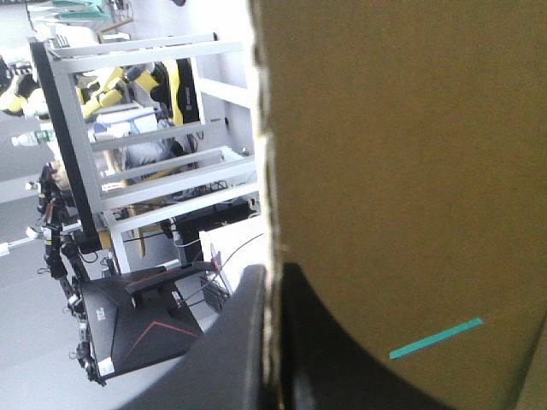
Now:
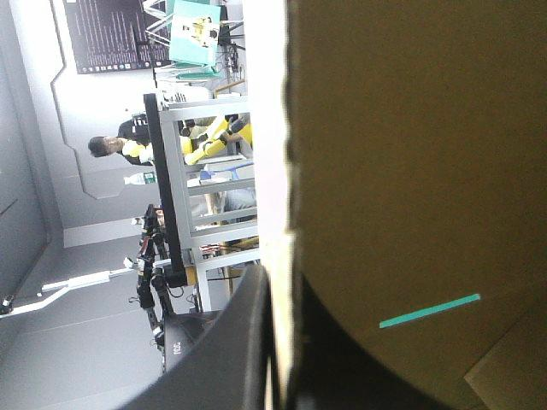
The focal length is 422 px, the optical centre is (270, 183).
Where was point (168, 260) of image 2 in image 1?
[76, 226]
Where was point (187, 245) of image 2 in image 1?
[98, 209]
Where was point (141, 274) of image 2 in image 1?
[48, 243]
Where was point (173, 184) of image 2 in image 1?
[75, 145]
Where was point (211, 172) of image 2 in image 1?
[106, 124]
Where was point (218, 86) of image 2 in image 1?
[102, 26]
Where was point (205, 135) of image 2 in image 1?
[97, 84]
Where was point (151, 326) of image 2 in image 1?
[66, 295]
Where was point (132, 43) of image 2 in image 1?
out of view
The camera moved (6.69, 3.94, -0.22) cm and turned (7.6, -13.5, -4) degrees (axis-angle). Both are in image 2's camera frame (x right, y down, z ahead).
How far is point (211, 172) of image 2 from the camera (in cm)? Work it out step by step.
In image 1: (106, 124)
Lens distortion: small
Corrected for the turn = (106, 124) rotated by (-7.6, 13.5, 4) degrees = (216, 175)
Shift in x = 216 - 211 = 5 px, too small to triangulate
Depth ≈ 437.8 cm
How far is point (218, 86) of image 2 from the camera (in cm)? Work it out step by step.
In image 1: (102, 26)
Lens distortion: small
Corrected for the turn = (102, 26) rotated by (-7.6, 13.5, 4) degrees = (222, 87)
Shift in x = 222 - 218 = 4 px, too small to triangulate
Depth ≈ 507.4 cm
